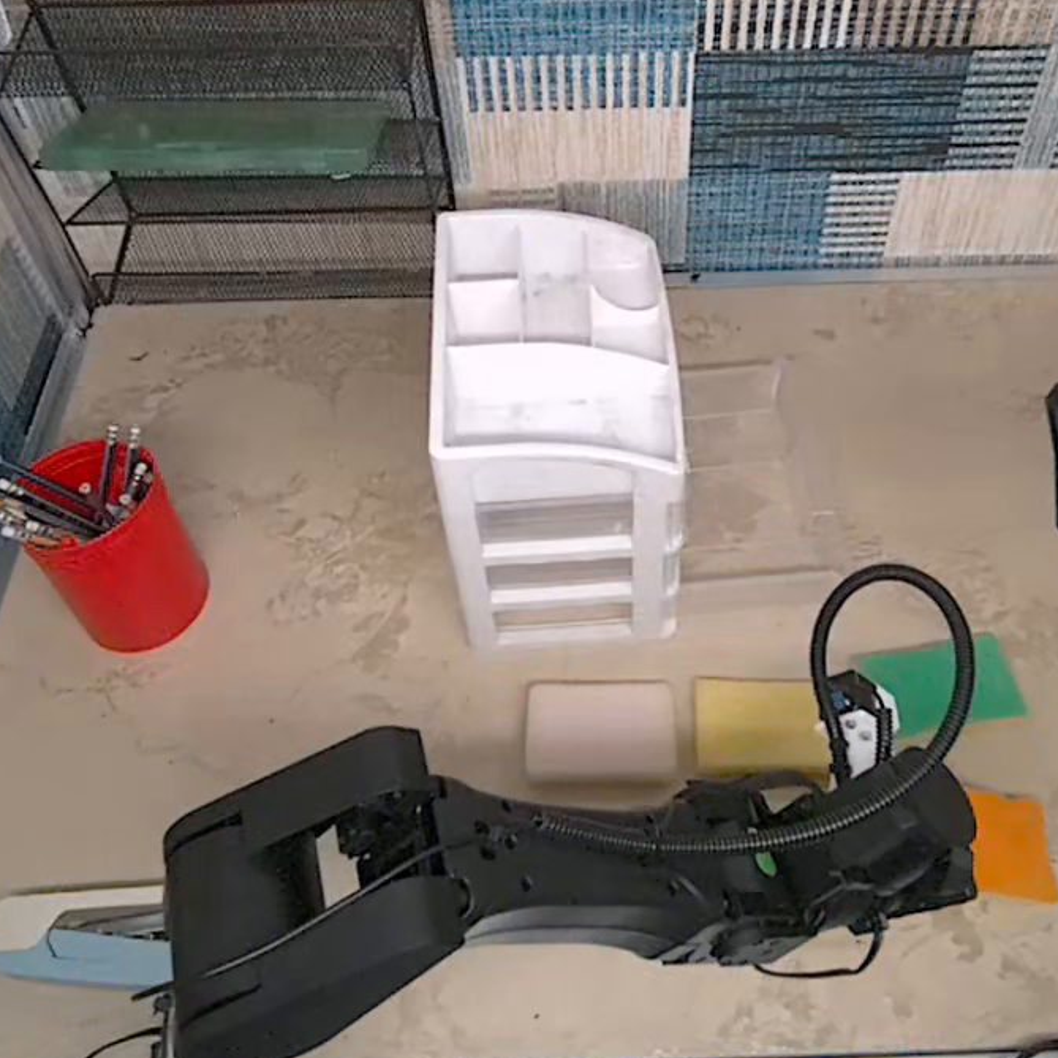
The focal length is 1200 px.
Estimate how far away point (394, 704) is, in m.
0.95
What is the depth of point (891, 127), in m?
1.14
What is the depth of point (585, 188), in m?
1.19
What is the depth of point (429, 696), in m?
0.95
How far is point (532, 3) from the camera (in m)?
1.03
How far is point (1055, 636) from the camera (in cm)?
97.8
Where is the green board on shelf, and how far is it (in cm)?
(342, 144), 95.1 cm
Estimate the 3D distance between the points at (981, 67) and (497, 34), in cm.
44.1
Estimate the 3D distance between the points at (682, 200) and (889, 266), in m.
0.24
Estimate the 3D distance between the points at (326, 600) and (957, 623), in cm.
55.4
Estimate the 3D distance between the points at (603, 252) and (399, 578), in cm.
32.7
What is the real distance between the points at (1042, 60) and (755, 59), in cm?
26.3
